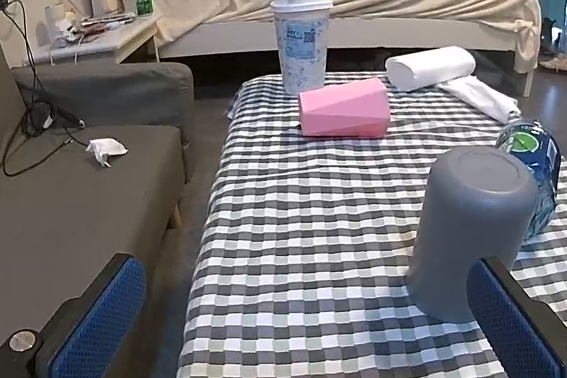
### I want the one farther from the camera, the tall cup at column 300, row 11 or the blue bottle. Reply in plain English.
The tall cup is further.

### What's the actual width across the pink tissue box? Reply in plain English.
I'd say 5.8 centimetres.

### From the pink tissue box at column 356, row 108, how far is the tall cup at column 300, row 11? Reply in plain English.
Estimated: 16.7 centimetres.

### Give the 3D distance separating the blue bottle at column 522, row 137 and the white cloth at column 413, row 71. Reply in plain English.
approx 25.8 centimetres

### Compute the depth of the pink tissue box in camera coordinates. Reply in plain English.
That's 42.4 centimetres.

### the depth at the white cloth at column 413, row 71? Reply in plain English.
It's roughly 54.7 centimetres from the lens.

